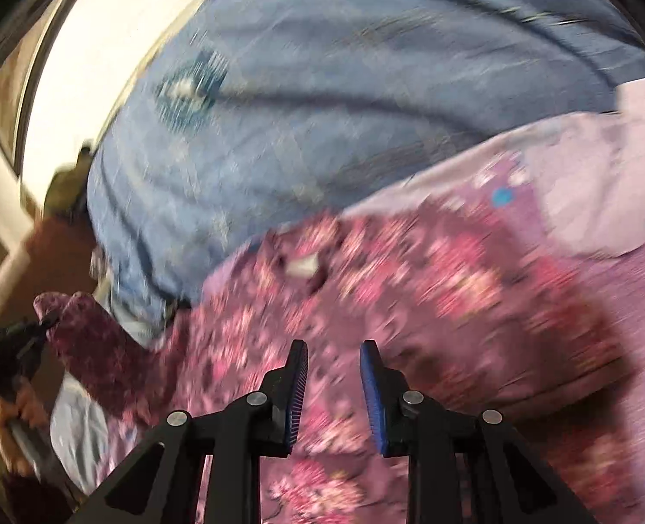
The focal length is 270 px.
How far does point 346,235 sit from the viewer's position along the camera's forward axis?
26.3 cm

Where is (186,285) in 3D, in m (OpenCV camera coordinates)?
(-0.244, 0.039, 0.431)

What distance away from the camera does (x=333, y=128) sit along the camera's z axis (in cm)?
25.2

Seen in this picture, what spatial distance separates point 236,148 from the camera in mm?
299

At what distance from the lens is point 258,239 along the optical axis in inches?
13.25

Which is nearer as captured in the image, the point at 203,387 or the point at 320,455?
the point at 320,455

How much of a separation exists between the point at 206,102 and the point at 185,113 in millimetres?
45

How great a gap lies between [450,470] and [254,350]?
9.06 inches

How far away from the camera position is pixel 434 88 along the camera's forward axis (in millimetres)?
195

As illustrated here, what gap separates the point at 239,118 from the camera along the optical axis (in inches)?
11.06

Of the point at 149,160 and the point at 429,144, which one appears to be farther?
the point at 149,160

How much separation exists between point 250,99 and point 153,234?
30.1 cm

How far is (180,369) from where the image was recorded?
12.03 inches

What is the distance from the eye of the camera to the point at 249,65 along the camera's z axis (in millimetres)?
240

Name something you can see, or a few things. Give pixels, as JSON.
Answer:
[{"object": "pale lilac cloth", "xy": [585, 176]}]

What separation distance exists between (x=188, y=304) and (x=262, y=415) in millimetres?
451

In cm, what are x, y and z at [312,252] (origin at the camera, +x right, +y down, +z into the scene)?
(-1.0, -1.1, 28.8)
